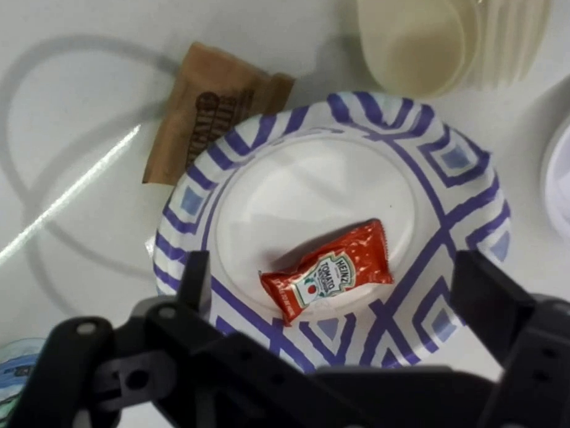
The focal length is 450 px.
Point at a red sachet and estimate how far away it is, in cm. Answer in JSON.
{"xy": [328, 276], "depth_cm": 24.4}
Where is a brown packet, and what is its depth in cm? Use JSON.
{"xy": [206, 118], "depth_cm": 18.8}
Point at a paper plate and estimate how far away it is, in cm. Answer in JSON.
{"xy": [322, 174], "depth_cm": 21.8}
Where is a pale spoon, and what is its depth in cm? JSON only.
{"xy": [423, 41], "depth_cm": 17.7}
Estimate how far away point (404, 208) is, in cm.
23.3
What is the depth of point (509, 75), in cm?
19.1
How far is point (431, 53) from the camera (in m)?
0.179
